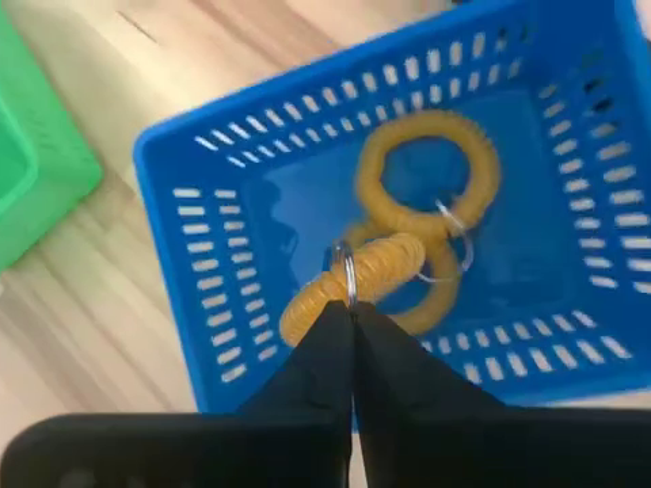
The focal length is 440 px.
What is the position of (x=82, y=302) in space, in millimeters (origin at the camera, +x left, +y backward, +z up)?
(128, -225, -31)

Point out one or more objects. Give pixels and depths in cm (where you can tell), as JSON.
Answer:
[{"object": "orange spring keychain", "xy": [354, 271]}, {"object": "blue basket", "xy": [216, 271], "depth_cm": 16.9}]

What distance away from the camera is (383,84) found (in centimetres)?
14.9

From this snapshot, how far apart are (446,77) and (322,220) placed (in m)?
0.074

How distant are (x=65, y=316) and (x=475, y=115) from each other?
0.223m

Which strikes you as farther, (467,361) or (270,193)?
(270,193)

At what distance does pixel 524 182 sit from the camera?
0.170 m

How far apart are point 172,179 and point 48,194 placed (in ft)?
0.226

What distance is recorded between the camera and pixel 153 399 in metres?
0.217

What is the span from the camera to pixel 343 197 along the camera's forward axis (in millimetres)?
187

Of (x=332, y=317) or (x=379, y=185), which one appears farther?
(x=379, y=185)

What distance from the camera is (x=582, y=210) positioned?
15.7 centimetres

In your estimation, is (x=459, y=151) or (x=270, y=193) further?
(x=270, y=193)

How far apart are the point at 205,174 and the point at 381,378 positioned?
0.416 ft

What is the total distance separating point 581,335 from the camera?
0.482 ft

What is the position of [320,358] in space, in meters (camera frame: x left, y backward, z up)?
(0.001, -0.073, -0.019)

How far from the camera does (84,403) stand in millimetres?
227

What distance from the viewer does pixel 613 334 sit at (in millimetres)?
140
